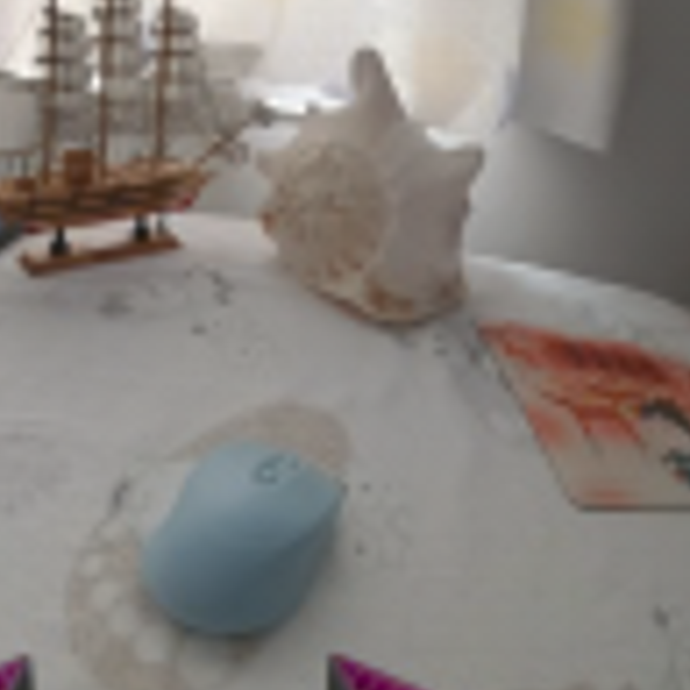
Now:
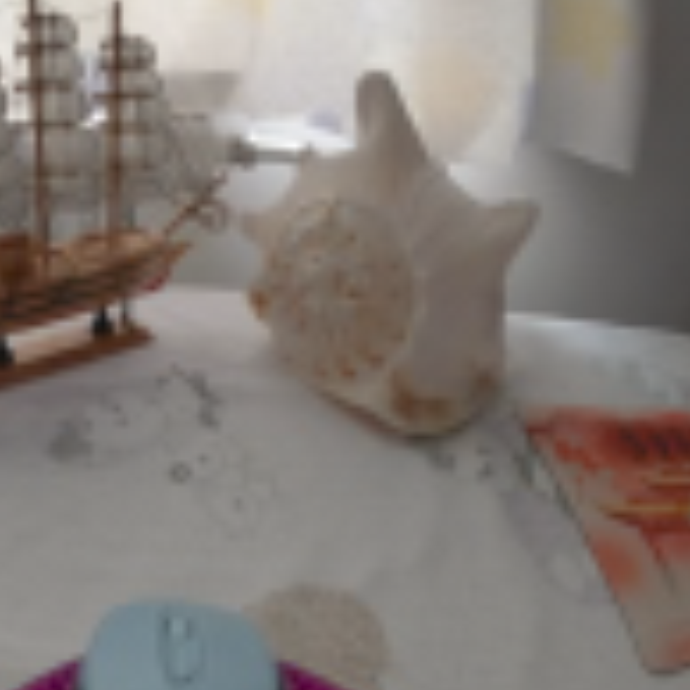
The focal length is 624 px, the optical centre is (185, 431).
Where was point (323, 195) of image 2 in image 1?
[319, 139]
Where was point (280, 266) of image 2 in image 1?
[285, 192]
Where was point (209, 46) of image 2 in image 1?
[239, 22]
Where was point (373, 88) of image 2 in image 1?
[364, 59]
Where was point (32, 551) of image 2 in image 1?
[85, 369]
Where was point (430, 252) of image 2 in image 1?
[401, 182]
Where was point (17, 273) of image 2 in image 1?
[81, 180]
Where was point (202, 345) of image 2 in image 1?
[220, 253]
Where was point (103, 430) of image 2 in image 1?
[140, 300]
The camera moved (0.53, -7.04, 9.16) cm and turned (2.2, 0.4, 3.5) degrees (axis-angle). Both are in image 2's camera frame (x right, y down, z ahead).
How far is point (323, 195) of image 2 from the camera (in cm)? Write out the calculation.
Same point in image 1: (319, 139)
Lens distortion: too large to triangulate
Depth by eye: about 34.2 cm
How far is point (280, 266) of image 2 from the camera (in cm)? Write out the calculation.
Same point in image 1: (285, 192)
Lens distortion: too large to triangulate
Depth by eye: about 35.9 cm
